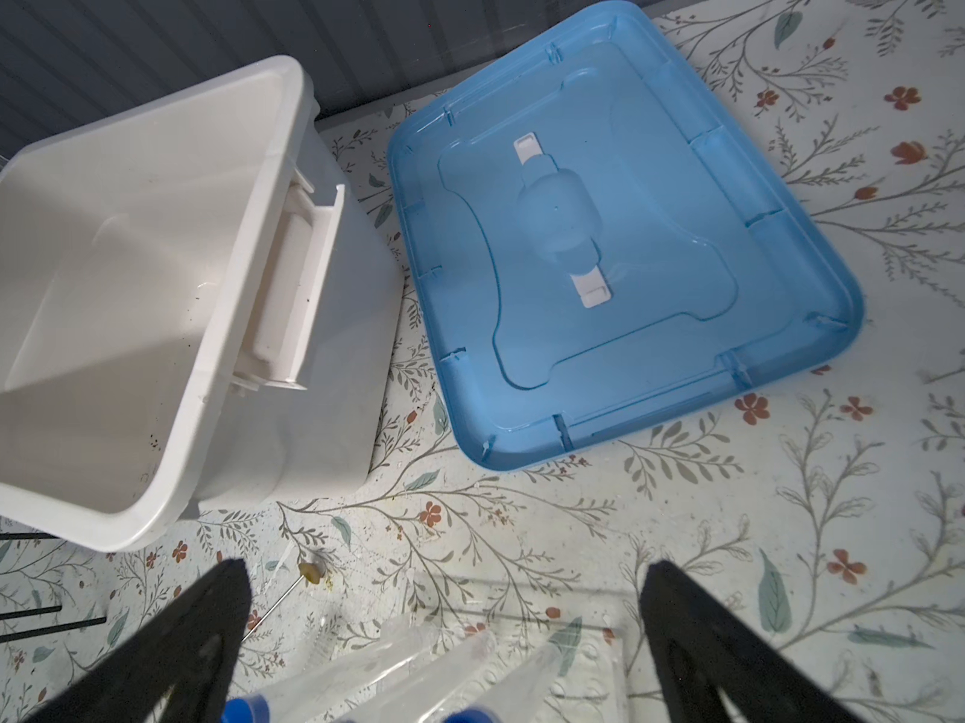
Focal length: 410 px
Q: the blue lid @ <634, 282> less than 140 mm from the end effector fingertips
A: No
